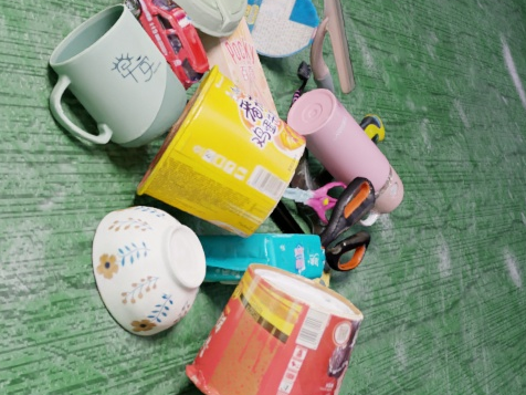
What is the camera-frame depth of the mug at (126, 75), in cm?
89.4
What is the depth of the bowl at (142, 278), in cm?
88.3
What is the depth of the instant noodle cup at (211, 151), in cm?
92.9
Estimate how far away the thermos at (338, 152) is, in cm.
123.4
